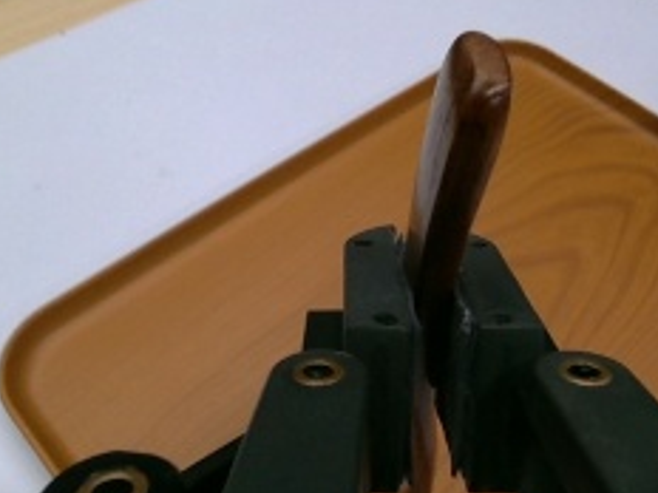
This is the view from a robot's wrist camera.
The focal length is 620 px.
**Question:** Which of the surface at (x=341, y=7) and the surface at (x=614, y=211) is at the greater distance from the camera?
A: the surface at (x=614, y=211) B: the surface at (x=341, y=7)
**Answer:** B

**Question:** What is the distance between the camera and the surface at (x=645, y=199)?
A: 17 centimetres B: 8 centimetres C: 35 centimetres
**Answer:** C

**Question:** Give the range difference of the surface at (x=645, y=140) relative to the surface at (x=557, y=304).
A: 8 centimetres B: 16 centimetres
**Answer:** A

